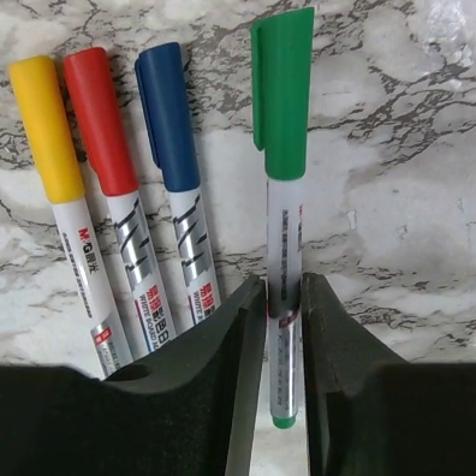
- Must the end effector translate rightward to align with the red cap at pixel (87, 67)?
1: Yes 2: No
- 2
- Is the yellow cap at pixel (33, 75) positioned to the left or right of the gripper in this frame?
1: left 2: right
- 1
- Estimate the camera's range to the yellow cap at pixel (33, 75).
1: 3 inches 2: 5 inches 3: 9 inches
- 2
- How far is the fingertip position from the green cap at pixel (281, 39)?
1: 3 inches 2: 5 inches
- 1
- 0.6 inches forward along the gripper axis — would that still leave it short of the red cap at pixel (87, 67)?
1: Yes 2: No
- 1
